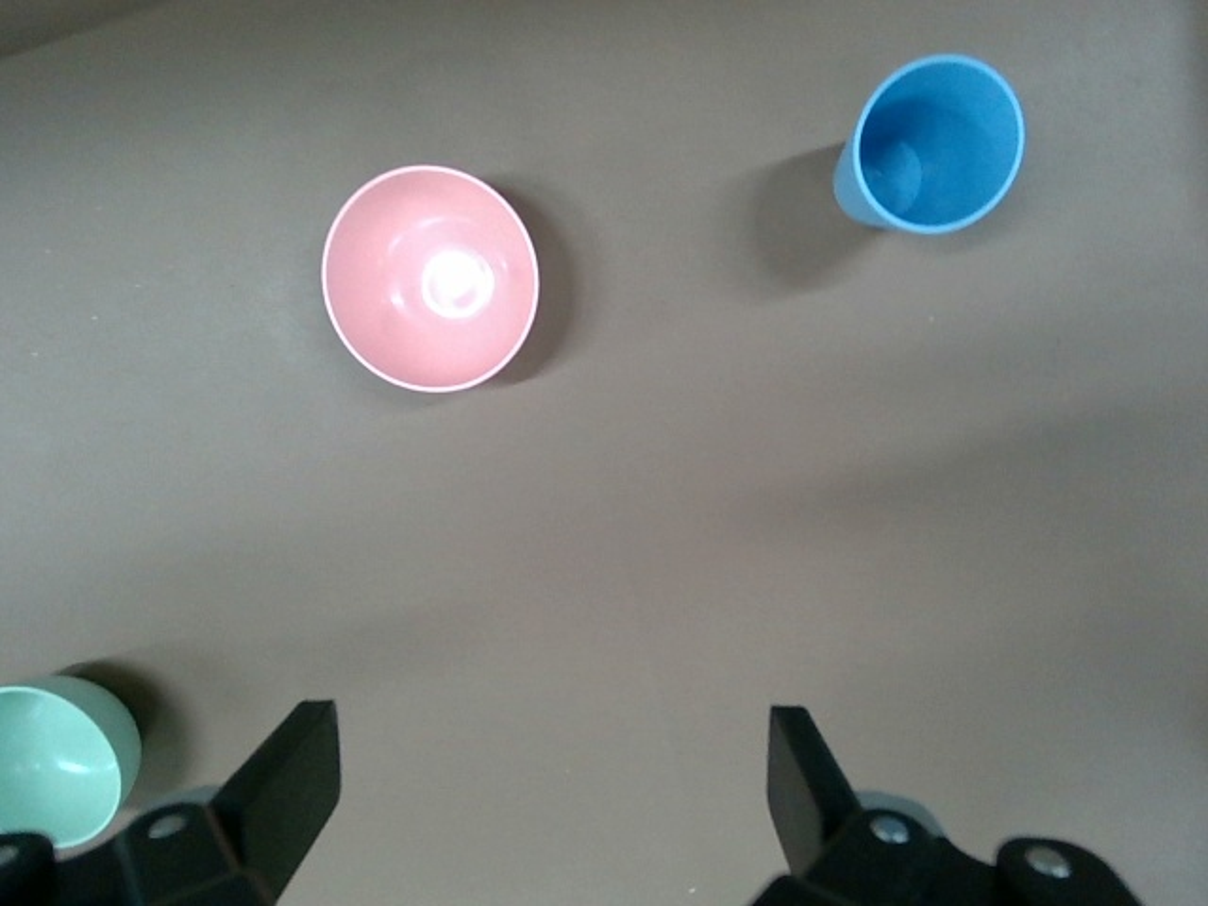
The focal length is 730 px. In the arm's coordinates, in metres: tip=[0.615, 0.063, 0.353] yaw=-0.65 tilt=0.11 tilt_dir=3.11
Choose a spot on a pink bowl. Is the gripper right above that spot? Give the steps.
Pink bowl: at (429, 259)
Where the gripper would land: (633, 450)
Gap right in the picture ≈ -0.133 m
Gap up in the picture ≈ 0.132 m
Picture right, in the arm's axes = (cos(yaw), sin(yaw)) = (cos(-0.65), sin(-0.65)) = (0.796, -0.605)
Picture up, in the arm's axes = (-sin(yaw), cos(yaw)) = (0.605, 0.796)
Move = gap right × picture right + gap up × picture up = -0.133 × (0.796, -0.605) + 0.132 × (0.605, 0.796) = (-0.026, 0.186) m
Target = tip + move = (0.615, 0.063) + (-0.026, 0.186) = (0.589, 0.249) m
Distance to move = √((-0.026)² + 0.186²) = 0.188 m
Lined up (within 0.02 m)? 0.188 ≥ 0.02, so no
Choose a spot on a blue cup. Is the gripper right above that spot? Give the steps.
Blue cup: at (933, 155)
Where the gripper would land: (633, 450)
Gap right in the picture ≈ 0.184 m
Gap up in the picture ≈ 0.184 m
Picture right, in the arm's axes = (cos(yaw), sin(yaw)) = (cos(-0.65), sin(-0.65)) = (0.796, -0.605)
Picture up, in the arm's axes = (-sin(yaw), cos(yaw)) = (0.605, 0.796)
Move = gap right × picture right + gap up × picture up = 0.184 × (0.796, -0.605) + 0.184 × (0.605, 0.796) = (0.258, 0.035) m
Target = tip + move = (0.615, 0.063) + (0.258, 0.035) = (0.873, 0.098) m
Distance to move = √(0.258² + 0.035²) = 0.260 m
Lined up (within 0.02 m)? 0.260 ≥ 0.02, so no
